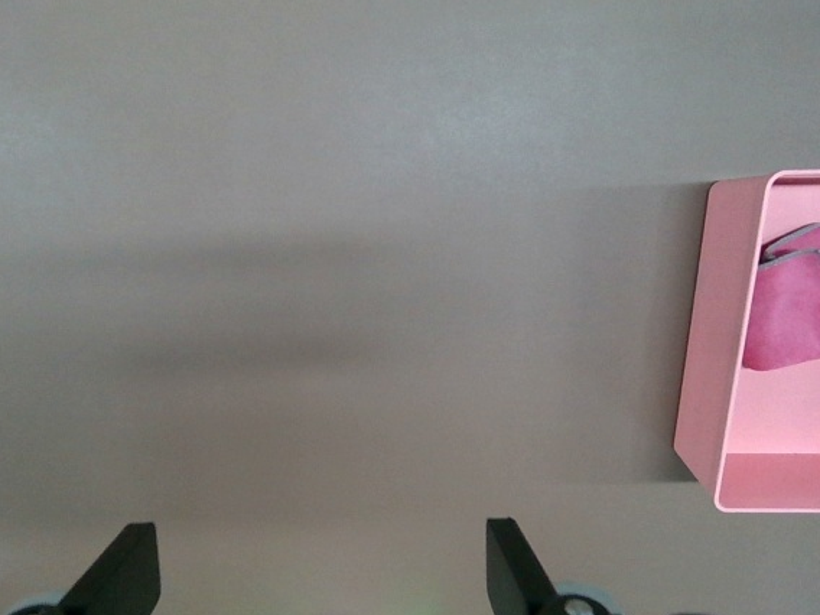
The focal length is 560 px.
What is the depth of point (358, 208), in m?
0.57
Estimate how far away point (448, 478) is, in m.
0.65
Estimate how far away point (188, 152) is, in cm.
56.6
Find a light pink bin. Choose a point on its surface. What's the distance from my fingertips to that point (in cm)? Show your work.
Where the fingertips would meet: at (324, 529), depth ≈ 16.4 cm
Light pink bin: at (748, 428), depth ≈ 61.6 cm
Ahead = object depth - fingertip depth = 61.6 - 16.4 = 45.2 cm
Right of the fingertips ≈ 44.2 cm
Down from the fingertips ≈ 5.4 cm
Distance = sqrt(ahead^2 + right^2 + down^2) = sqrt(45.2^2 + 44.2^2 + 5.4^2) = 63.4 cm
